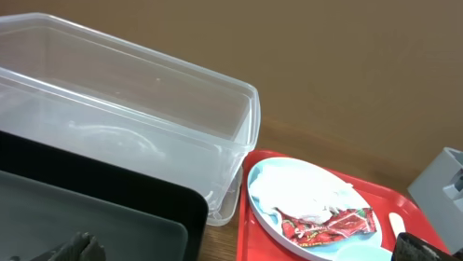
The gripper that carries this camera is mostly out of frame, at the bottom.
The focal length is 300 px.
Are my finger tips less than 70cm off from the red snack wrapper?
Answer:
yep
